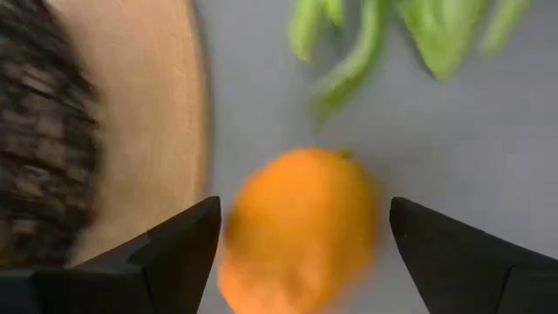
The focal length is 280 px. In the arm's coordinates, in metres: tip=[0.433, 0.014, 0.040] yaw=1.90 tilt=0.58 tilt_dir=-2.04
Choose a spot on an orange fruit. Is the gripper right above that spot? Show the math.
Orange fruit: at (296, 231)
Going straight down, the gripper lands at: (307, 208)
Error right in the picture ≈ 0.002 m
Error up in the picture ≈ -0.005 m
Picture right, in the arm's axes = (cos(yaw), sin(yaw)) = (cos(1.90), sin(1.90)) = (-0.323, 0.946)
Picture up, in the arm's axes = (-sin(yaw), cos(yaw)) = (-0.946, -0.323)
Move = error right * picture right + error up * picture up = 0.002 * (-0.323, 0.946) + (-0.005) * (-0.946, -0.323) = (0.004, 0.004) m
Goal = tip + move = (0.433, 0.014) + (0.004, 0.004) = (0.437, 0.018) m
Distance to move = sqrt(0.004^2 + 0.004^2) = 0.006 m
Lined up (within 0.02 m)? 0.006 < 0.02, so yes
